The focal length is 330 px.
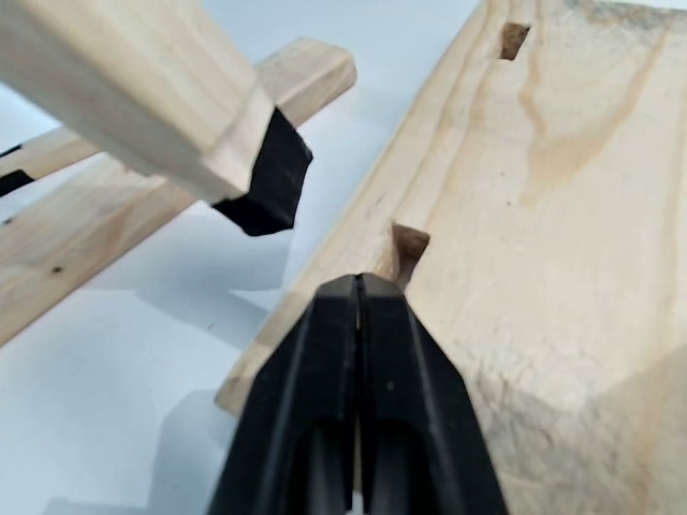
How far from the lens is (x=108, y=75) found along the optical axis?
0.06m

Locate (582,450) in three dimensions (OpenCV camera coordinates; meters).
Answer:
(0.052, 0.039, 0.072)

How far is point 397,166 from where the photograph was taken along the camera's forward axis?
4.91 inches

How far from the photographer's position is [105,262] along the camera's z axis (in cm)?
14.0

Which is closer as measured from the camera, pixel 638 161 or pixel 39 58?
pixel 39 58

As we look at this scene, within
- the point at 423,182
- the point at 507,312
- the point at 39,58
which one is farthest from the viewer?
the point at 423,182

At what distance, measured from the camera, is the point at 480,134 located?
0.422 ft

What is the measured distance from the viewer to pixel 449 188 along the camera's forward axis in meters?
0.12

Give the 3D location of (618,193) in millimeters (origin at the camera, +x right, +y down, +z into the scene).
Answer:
(89, -26, 107)

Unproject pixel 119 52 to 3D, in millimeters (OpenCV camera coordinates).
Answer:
(-44, -43, 63)

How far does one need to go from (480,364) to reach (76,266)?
0.511ft

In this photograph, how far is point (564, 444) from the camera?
0.07m

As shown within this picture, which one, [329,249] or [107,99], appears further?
[329,249]

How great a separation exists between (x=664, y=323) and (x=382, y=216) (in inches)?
3.30

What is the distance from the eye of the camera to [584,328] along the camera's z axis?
86 millimetres

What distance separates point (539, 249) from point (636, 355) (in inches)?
1.44

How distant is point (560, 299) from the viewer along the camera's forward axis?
0.09 meters

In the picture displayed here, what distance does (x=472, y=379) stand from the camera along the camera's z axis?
83 millimetres

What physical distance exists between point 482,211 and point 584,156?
46 mm

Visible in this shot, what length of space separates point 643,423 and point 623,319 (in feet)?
0.09

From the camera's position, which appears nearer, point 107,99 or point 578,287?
point 107,99

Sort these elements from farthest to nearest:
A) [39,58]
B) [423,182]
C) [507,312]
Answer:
[423,182] → [507,312] → [39,58]

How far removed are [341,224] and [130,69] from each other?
0.226 feet
